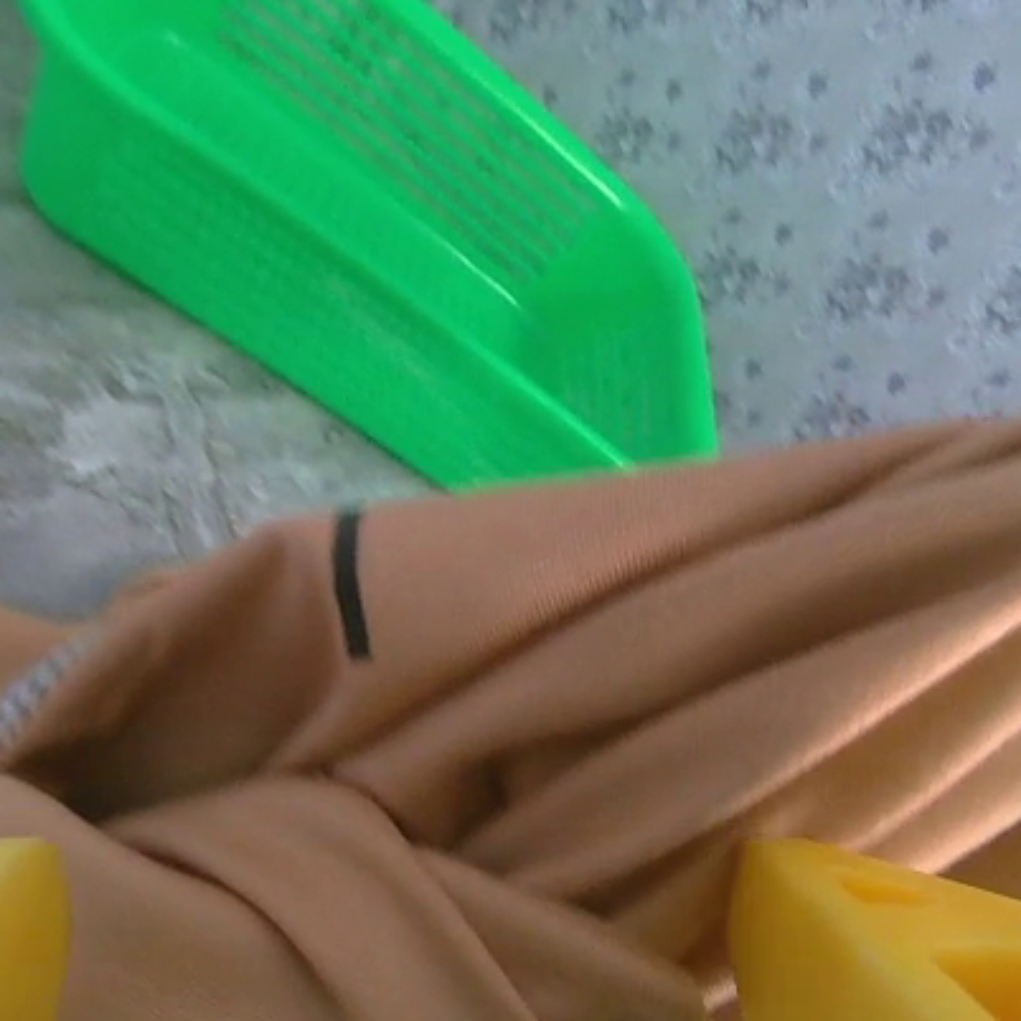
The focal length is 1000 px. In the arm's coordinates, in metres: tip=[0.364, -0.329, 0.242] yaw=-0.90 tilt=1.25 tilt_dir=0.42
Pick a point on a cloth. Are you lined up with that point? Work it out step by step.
Cloth: pixel (402, 786)
Going straight down, the gripper lands at: (352, 916)
Gap right in the image ≈ 0.002 m
Gap up in the image ≈ 0.012 m
Image right, in the arm's axes = (cos(yaw), sin(yaw)) = (cos(-0.90), sin(-0.90)) = (0.622, -0.783)
Image up, in the arm's axes = (-sin(yaw), cos(yaw)) = (0.783, 0.622)
Move = gap right × image right + gap up × image up = 0.002 × (0.622, -0.783) + 0.012 × (0.783, 0.622) = (0.011, 0.006) m
Target = tip + move = (0.364, -0.329) + (0.011, 0.006) = (0.375, -0.323) m
Length of the move = √(0.011² + 0.006²) = 0.013 m
Lined up (within 0.02 m)? 0.013 < 0.02, so yes
